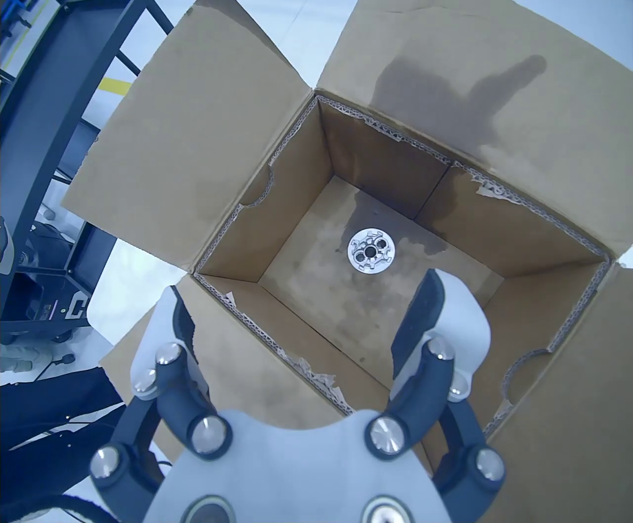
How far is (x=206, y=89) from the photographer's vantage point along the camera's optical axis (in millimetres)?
201

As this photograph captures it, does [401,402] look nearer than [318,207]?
Yes

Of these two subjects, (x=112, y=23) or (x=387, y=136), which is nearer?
(x=387, y=136)

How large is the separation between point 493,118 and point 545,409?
0.22 metres

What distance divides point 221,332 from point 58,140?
498 millimetres

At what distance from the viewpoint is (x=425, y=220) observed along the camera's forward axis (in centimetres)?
32.0

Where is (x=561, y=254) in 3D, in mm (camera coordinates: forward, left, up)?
(200, -230, 5)

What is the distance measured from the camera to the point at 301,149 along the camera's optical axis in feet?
0.91

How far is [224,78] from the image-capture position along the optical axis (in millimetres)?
203

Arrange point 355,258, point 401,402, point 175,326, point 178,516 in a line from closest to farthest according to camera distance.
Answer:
point 178,516
point 401,402
point 175,326
point 355,258

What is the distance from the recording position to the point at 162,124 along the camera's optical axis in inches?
7.75

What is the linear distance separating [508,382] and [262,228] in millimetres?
297

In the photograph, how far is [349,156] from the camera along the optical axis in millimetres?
303

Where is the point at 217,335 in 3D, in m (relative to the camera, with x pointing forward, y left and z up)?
(0.223, 0.085, -0.072)

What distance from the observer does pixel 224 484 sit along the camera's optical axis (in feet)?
0.16

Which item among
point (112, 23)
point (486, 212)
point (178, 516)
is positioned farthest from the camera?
point (112, 23)

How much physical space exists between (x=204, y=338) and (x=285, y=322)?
10.1 centimetres

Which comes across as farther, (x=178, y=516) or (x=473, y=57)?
(x=473, y=57)

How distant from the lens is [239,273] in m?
0.32

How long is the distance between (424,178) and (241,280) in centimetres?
26.3

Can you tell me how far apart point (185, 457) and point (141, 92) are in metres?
0.25

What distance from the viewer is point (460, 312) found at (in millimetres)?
80

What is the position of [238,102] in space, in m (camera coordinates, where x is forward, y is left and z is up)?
(0.215, 0.065, 0.145)
